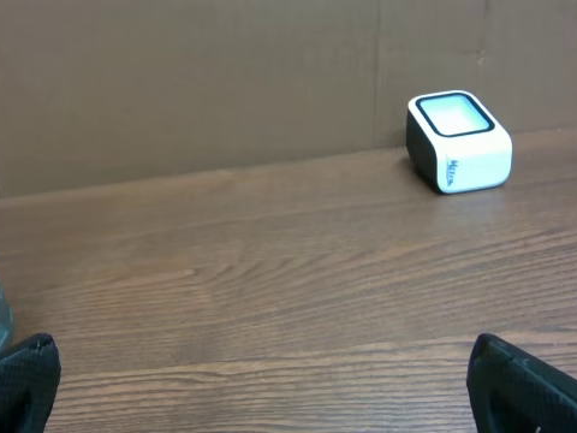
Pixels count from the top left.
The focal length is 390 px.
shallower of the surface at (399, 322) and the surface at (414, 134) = surface at (399, 322)
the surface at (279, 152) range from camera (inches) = 24.6
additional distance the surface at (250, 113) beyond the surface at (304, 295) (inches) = 9.5
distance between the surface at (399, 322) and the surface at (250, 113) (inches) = 15.5
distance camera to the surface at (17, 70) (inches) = 21.4
